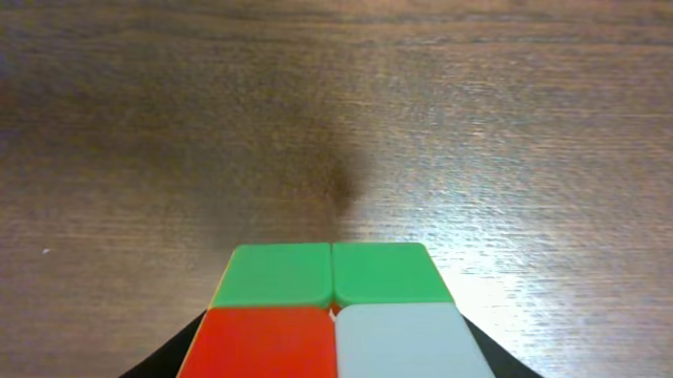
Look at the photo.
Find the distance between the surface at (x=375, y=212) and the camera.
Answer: Around 12.3 centimetres.
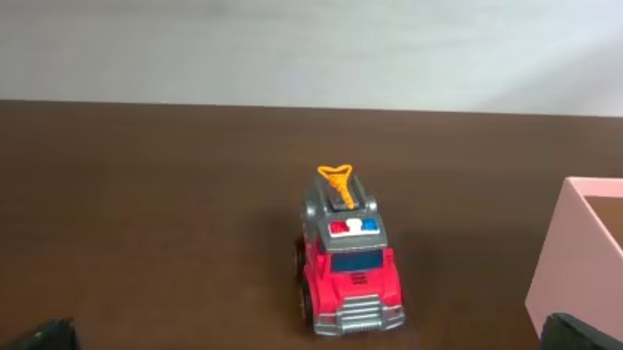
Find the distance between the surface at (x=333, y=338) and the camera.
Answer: Around 30.4 centimetres.
